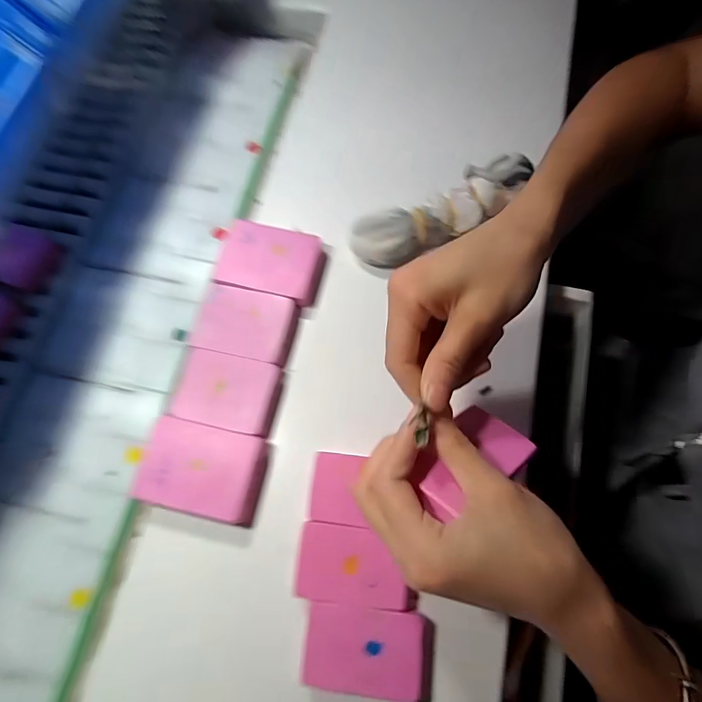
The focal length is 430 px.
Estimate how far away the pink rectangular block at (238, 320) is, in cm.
33.5
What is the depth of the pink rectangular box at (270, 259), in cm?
35.0
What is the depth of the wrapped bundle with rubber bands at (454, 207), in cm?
34.2
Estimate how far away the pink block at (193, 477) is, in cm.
30.0
